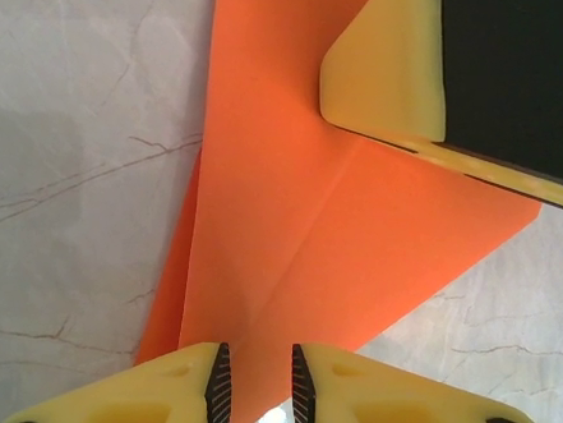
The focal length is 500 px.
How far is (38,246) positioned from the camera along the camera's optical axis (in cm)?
8.7

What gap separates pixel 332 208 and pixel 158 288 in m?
0.043

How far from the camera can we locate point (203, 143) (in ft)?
0.329

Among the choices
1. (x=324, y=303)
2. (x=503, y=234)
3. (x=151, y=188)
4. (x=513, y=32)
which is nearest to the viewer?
(x=513, y=32)

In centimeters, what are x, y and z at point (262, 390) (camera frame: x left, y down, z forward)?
(0.4, 3.9, 11.3)

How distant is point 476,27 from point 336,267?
0.206 feet

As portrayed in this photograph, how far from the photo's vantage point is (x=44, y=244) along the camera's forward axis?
0.286ft

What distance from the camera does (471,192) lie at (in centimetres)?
13.9

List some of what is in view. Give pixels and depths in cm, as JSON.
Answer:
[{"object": "paper", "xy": [289, 139], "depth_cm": 11.0}]

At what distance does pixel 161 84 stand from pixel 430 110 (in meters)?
0.051

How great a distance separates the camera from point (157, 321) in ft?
0.324

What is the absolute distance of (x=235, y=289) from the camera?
0.107 meters

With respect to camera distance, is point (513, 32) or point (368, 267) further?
point (368, 267)

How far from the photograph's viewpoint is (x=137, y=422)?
2.79 inches

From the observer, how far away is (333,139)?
11.5 cm

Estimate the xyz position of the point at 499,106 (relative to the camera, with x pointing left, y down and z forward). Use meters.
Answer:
(-0.031, -0.015, 0.071)

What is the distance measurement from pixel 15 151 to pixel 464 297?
11.7 cm

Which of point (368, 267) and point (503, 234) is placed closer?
point (368, 267)
